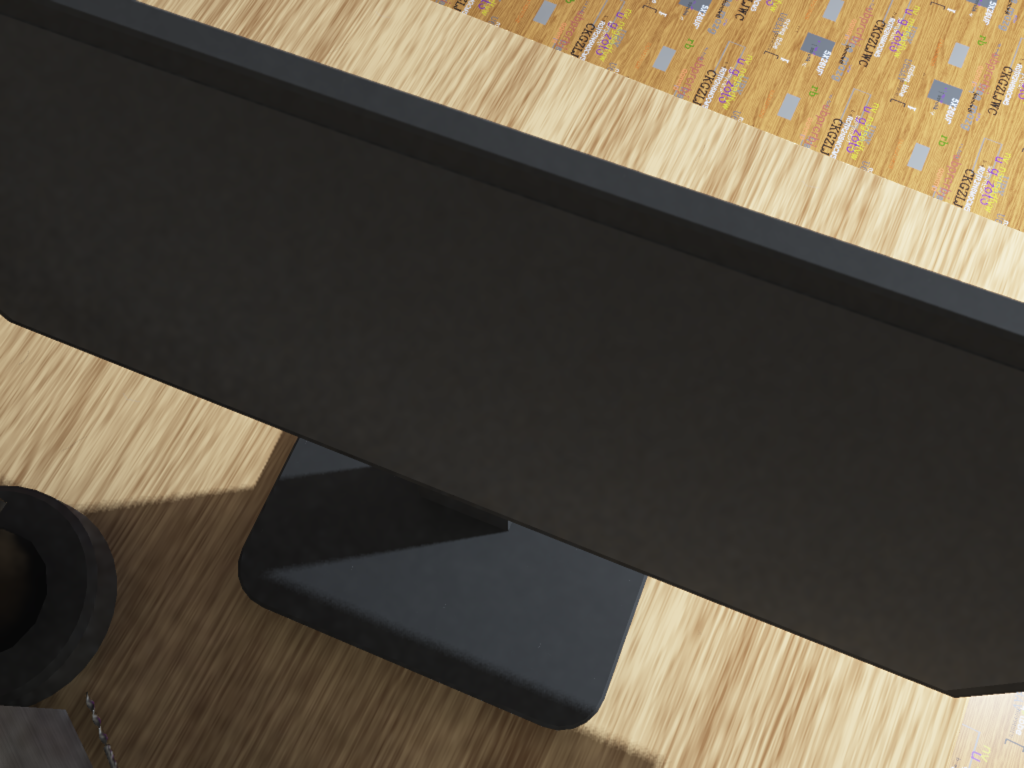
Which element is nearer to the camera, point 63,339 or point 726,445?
point 726,445

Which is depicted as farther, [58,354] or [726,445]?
[58,354]

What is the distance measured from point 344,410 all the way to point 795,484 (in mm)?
196

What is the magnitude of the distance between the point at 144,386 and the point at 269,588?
15.4cm

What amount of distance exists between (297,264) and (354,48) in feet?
1.521

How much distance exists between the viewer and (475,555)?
1.784 feet

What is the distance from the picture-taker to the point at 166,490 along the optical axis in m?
0.567

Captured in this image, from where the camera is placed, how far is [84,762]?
50.8 centimetres

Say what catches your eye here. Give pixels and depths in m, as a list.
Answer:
- monitor (514, 368): 0.272 m

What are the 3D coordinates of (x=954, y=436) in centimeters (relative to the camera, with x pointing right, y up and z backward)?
(9.5, -1.1, -20.5)

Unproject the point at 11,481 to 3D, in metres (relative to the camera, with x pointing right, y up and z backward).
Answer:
(-0.297, -0.058, -0.569)

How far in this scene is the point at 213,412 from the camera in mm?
584

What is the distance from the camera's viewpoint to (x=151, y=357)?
1.471 ft

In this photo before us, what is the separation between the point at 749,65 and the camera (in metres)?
1.469

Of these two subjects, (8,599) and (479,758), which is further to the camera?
(479,758)

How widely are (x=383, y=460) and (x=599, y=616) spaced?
0.163 meters

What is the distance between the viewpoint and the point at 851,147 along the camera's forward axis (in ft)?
4.650

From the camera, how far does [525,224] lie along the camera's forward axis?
19.4 centimetres
